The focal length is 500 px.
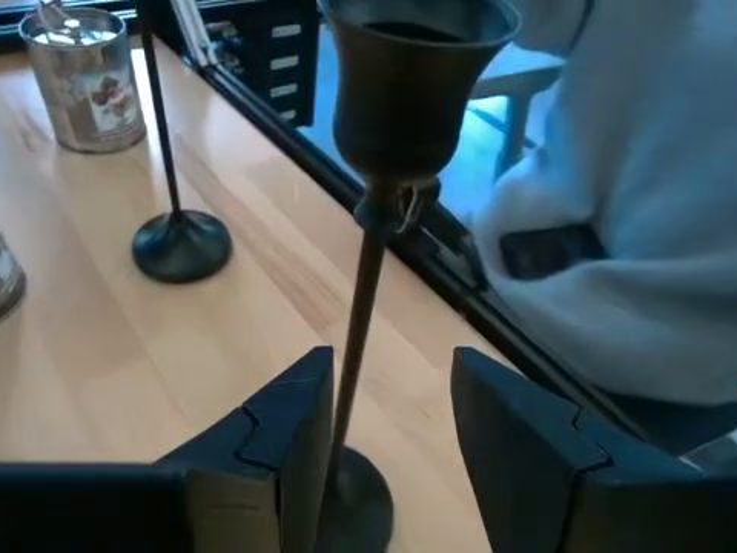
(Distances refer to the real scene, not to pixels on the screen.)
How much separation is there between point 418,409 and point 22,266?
0.277 m

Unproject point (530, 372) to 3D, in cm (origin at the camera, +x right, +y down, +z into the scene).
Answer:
(10.5, 6.3, 32.8)

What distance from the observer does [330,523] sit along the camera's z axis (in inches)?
9.36

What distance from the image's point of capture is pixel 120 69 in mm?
391

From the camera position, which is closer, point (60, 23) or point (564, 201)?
point (60, 23)

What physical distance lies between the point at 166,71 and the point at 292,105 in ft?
0.897

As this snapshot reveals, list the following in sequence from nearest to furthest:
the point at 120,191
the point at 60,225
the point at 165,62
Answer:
1. the point at 60,225
2. the point at 120,191
3. the point at 165,62

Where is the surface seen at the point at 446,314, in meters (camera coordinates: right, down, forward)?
(0.053, 0.026, 0.350)

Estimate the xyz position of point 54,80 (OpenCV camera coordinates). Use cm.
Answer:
(-24.4, -15.2, 37.3)

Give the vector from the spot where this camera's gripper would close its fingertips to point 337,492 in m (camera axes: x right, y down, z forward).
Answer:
(-0.021, 0.088, 0.136)

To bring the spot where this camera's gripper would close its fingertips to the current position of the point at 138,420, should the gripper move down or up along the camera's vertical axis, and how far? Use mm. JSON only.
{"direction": "down", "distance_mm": 58}

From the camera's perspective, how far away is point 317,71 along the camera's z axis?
2.558ft

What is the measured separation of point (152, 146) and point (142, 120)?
2.6 centimetres

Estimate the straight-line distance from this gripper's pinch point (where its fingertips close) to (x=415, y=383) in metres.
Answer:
0.204

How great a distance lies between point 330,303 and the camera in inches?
13.40

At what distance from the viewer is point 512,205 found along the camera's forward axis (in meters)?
0.749

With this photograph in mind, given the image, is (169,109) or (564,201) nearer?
(169,109)

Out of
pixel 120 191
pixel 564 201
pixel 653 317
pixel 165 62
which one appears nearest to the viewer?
pixel 120 191

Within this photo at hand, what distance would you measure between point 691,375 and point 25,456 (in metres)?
0.648

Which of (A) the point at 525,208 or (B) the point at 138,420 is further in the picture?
(A) the point at 525,208

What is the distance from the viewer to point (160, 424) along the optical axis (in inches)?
10.33

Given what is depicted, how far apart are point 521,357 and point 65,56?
15.54 inches

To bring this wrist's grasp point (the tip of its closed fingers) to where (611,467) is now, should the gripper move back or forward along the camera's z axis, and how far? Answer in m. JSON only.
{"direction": "back", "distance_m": 0.051}

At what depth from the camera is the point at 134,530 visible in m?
0.035

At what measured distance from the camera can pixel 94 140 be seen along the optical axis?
16.11 inches

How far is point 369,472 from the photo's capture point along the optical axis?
0.258 metres

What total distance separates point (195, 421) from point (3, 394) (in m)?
0.106
